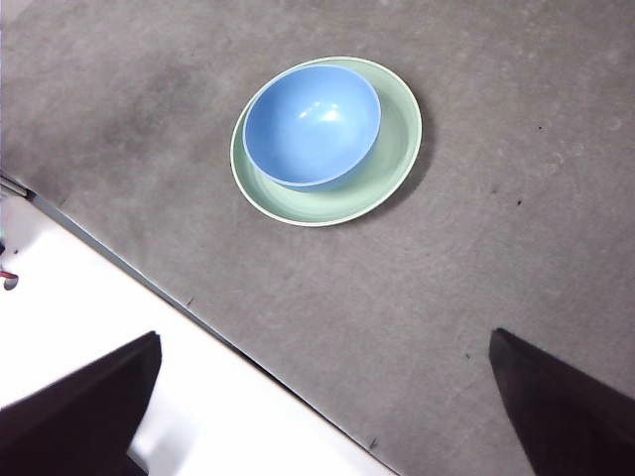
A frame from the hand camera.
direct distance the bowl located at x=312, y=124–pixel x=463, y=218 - 0.19 m
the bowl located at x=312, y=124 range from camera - 0.48 m
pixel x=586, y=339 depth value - 0.36 m
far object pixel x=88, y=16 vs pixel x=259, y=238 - pixel x=88, y=16
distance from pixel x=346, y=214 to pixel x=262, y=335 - 0.14 m
